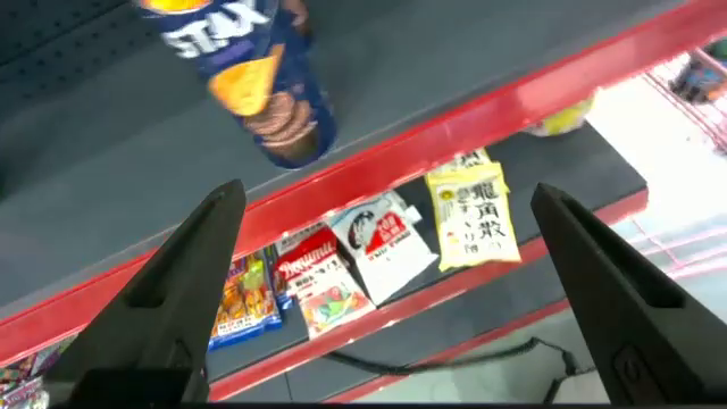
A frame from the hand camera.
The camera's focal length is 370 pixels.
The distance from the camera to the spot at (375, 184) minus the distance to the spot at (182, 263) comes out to 21.7 centimeters.
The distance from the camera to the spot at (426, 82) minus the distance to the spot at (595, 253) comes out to 20.3 centimeters.
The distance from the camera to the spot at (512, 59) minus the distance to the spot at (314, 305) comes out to -37.5 centimeters.
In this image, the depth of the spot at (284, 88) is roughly 22.7 centimeters.
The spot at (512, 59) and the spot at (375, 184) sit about 14.2 centimeters from each other.
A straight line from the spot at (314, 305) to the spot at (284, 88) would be 49.2 centimeters long.
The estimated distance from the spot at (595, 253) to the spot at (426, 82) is 23.3 centimeters.
